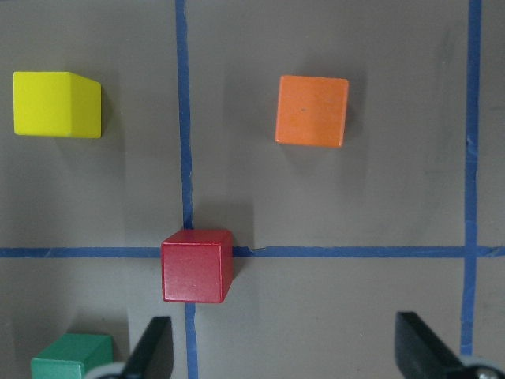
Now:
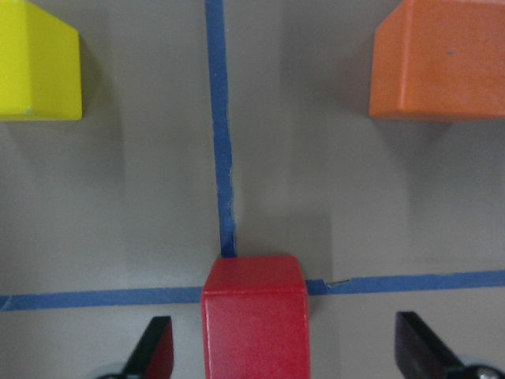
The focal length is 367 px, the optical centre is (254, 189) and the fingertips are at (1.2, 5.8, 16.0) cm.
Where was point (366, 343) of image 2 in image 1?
[276, 290]
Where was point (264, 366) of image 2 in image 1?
[196, 291]
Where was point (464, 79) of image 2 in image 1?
[311, 124]
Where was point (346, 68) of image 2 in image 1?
[263, 111]
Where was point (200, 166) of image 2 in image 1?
[171, 170]
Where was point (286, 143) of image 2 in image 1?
[225, 157]
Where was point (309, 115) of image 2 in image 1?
[240, 140]
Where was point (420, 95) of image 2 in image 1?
[286, 133]
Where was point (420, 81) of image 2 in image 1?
[286, 125]
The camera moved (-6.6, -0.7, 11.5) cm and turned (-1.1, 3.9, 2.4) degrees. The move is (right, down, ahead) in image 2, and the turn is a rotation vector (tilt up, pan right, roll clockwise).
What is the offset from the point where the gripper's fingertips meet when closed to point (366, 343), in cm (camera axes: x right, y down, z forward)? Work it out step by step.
Same point in image 1: (276, 290)
Lens distortion: small
Corrected for the turn = (276, 290) rotated by (1.1, -3.9, -2.4) degrees = (255, 282)
Disparity in x = 255 - 366 = -111 px
Pixels from centre = 255 - 254 = 1 px
Depth = (focal length * move right - pixels from centre * move ahead) / disparity = (367 * (-6.6) - 1 * 11.5) / (-111) = (-2422.2 - 11.5) / (-111) = -2433.7 / (-111) = 21.9 cm
Right of the camera = (x - centre x) * depth / focal length = (366 - 254) * 21.9 / 367 = 6.7 cm
Down from the camera = (y - centre y) * depth / focal length = (343 - 189) * 21.9 / 367 = 9.2 cm
Offset = (right, down, depth) - fingertips = (6.7, 9.2, 21.9) - (1.2, 5.8, 16.0) = (5.5, 3.4, 5.9) cm
Would closing now pinch that exact spot? no
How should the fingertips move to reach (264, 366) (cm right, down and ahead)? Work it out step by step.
Same point in image 1: (196, 291)
Lens distortion: small
Corrected for the turn = (196, 291) rotated by (1.1, -3.9, -2.4) degrees = (175, 288)
Disparity in x = 175 - 264 = -89 px
Pixels from centre = 175 - 254 = -79 px
Depth = (focal length * move right - pixels from centre * move ahead) / disparity = (367 * (-6.6) - (-79) * 11.5) / (-89) = (-2422.2 - (-908.5)) / (-89) = -1513.7 / (-89) = 17.0 cm
Right of the camera = (x - centre x) * depth / focal length = (264 - 254) * 17.0 / 367 = 0.5 cm
Down from the camera = (y - centre y) * depth / focal length = (366 - 189) * 17.0 / 367 = 8.2 cm
Offset = (right, down, depth) - fingertips = (0.5, 8.2, 17.0) - (1.2, 5.8, 16.0) = (-0.7, 2.4, 1.0) cm
Would closing now pinch that exact spot? no
